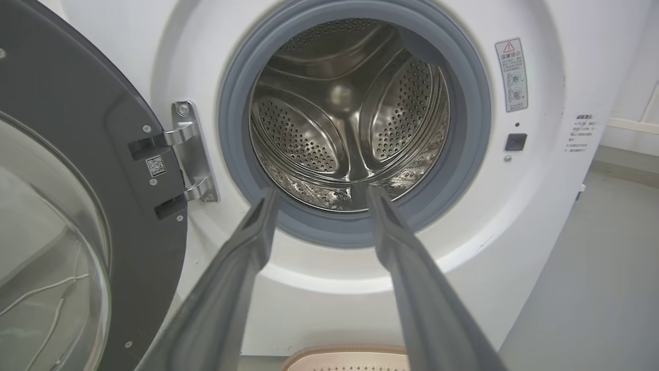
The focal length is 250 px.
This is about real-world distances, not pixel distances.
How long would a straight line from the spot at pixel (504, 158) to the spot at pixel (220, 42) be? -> 14.8 inches.
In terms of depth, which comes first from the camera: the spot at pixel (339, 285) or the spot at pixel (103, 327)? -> The spot at pixel (103, 327).
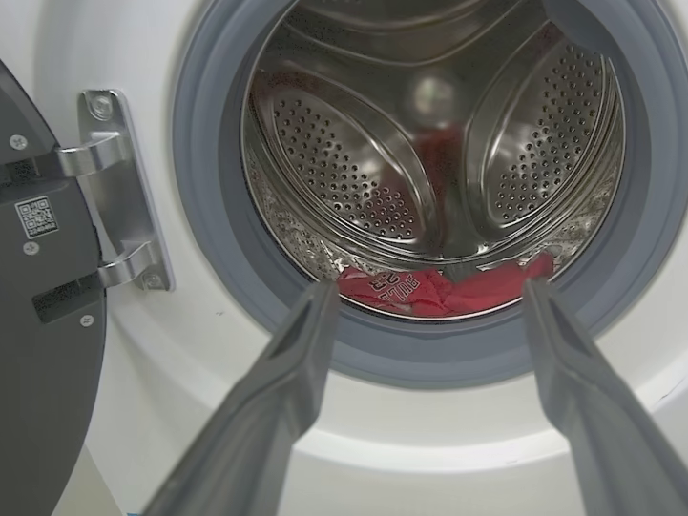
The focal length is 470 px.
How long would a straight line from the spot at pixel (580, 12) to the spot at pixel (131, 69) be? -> 10.9 inches.
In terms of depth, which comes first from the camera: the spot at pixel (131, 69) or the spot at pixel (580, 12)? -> The spot at pixel (580, 12).
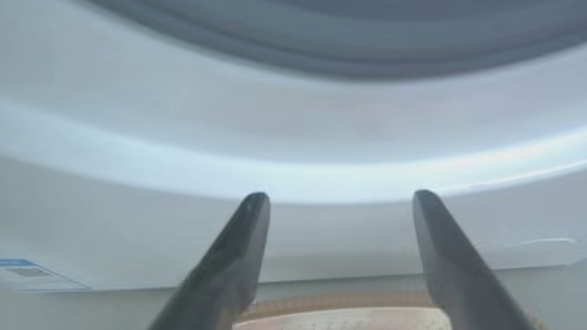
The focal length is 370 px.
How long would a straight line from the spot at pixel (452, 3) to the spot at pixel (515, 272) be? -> 15.2 inches.
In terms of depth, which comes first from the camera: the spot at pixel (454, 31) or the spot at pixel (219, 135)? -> The spot at pixel (454, 31).
